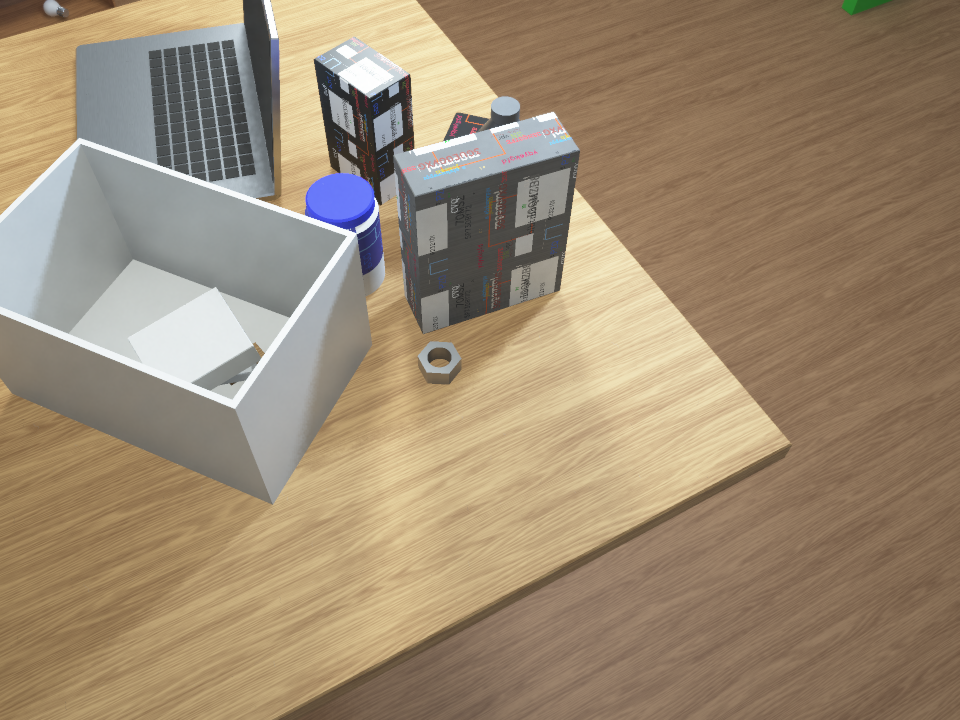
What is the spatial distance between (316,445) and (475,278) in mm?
229

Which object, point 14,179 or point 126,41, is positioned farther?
point 126,41

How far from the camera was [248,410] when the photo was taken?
714 millimetres

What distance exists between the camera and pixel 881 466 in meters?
1.913

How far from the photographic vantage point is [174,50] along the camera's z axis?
1.187 metres

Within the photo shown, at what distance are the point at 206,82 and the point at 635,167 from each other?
1.494m

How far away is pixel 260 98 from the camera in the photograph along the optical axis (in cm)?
108.3

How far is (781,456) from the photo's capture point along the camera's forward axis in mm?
891

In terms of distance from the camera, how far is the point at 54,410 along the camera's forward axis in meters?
0.881

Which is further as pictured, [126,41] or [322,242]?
[126,41]

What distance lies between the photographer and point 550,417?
890 millimetres

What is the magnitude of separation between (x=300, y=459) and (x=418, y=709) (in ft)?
3.047

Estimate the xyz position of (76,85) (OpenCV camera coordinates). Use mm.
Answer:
(-516, -351, 1145)

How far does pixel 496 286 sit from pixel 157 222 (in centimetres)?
35.1

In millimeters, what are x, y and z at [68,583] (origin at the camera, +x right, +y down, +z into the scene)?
(-360, 196, 785)

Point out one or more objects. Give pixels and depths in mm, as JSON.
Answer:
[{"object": "nut", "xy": [439, 353], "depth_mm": 920}, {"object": "laptop", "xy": [190, 101], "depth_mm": 1130}]

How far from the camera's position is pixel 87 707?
0.726 metres
